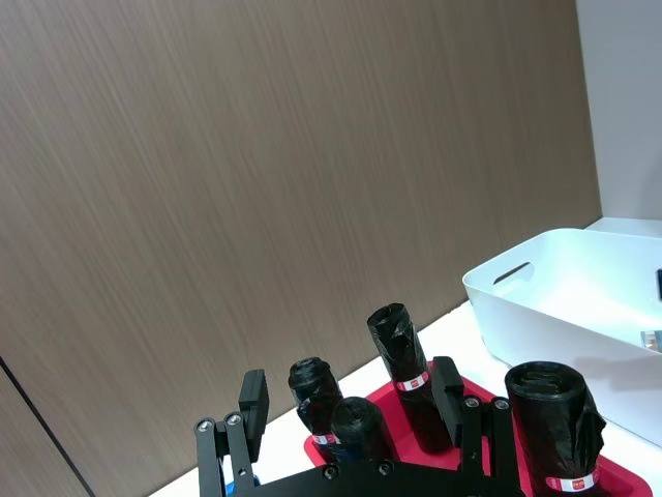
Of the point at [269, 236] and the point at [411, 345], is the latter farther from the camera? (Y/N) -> N
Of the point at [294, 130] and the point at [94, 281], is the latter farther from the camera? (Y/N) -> N
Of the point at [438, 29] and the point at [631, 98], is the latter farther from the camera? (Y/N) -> Y
